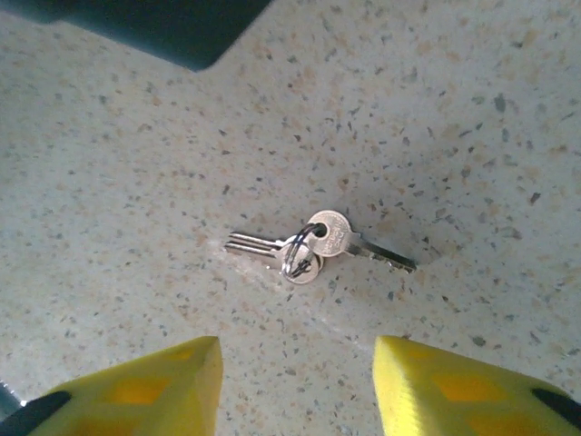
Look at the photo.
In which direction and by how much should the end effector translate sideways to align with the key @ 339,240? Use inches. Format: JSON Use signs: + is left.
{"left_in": -0.6}
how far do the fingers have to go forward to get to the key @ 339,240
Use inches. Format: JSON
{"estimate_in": 1.7}
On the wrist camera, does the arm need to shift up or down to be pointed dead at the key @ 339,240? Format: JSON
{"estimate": "up"}
